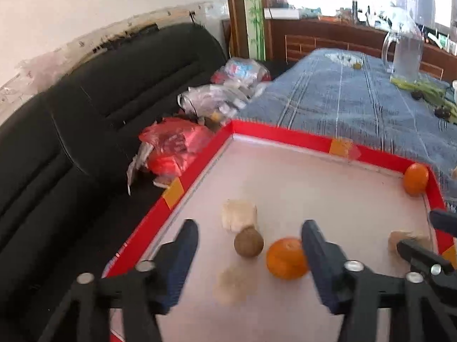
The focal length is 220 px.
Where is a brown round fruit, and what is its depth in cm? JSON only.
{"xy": [249, 242], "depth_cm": 14.7}
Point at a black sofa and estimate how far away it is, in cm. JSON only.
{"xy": [75, 140], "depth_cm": 57.0}
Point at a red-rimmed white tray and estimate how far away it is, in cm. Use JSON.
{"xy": [287, 135], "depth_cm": 25.1}
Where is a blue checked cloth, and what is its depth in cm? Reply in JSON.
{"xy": [341, 98], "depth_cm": 37.7}
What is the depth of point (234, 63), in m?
0.944
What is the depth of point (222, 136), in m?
0.252
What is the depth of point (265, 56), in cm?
130.6
